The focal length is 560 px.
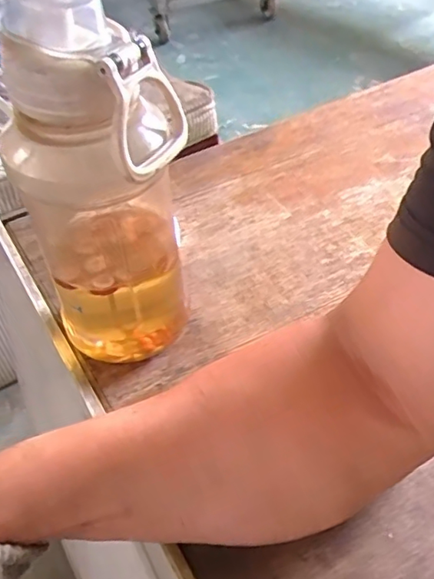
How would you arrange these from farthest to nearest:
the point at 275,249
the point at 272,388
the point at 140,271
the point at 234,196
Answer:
the point at 234,196, the point at 275,249, the point at 140,271, the point at 272,388

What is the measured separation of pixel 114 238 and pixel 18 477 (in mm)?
168

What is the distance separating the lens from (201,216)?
54.2 centimetres

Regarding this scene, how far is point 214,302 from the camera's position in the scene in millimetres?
462

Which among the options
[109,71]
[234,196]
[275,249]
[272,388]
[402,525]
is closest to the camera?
[109,71]

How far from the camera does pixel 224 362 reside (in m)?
0.32

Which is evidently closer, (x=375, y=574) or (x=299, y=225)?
(x=375, y=574)

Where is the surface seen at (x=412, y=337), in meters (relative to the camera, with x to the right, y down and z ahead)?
(0.094, 0.023, 0.263)

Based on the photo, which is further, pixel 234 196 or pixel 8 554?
pixel 234 196

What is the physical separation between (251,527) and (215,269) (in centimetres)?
24.5

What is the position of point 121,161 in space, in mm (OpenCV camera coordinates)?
(-47, -63, 279)

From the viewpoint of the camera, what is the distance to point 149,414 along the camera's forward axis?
301 millimetres

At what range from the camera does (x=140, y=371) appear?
418mm

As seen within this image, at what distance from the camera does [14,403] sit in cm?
139.2

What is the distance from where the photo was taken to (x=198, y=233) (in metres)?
0.53

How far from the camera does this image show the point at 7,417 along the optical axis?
4.520 feet

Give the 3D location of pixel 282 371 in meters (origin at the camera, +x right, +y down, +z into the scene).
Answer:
(0.035, 0.044, 0.298)

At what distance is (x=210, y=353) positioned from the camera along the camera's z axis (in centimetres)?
42.7

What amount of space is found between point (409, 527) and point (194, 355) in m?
0.19

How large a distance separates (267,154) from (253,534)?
0.42m

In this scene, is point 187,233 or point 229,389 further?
point 187,233

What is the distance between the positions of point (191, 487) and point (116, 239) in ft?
0.57

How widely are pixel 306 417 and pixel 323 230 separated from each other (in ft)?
0.88
